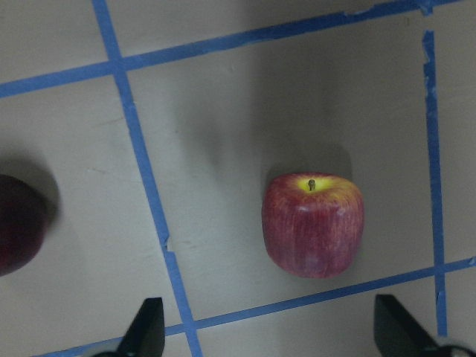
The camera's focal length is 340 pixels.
1. Which way is the red apple at <313, 210> from the fingertips, left or right, and how far, in cm?
3.5 cm right
2. Teleop check: in the wrist view, should I jog up or down to line up with the red apple at <313, 210>, and how far, in cm?
3.0 cm up
3. Suppose you drive the end effector forward by 4.2 cm. Would you still come up short of the red apple at <313, 210>?
yes
